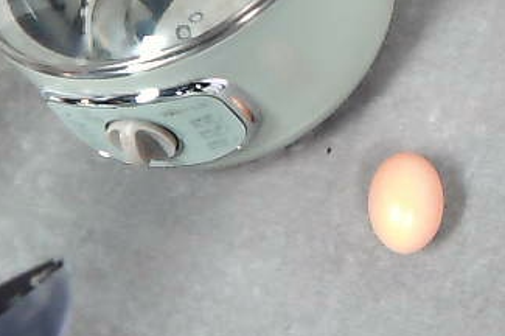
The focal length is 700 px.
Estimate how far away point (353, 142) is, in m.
0.453
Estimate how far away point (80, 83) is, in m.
0.362
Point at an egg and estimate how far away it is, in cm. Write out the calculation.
Pixel: (407, 189)
Edge pixels: (406, 153), (406, 252)
Size in the image = 252 - 153 = 99 px
True size: about 5.7 cm
Depth = focal length * true size / size in the image = 700 * 5.7 / 99 = 40.3 cm
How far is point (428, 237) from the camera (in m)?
0.388
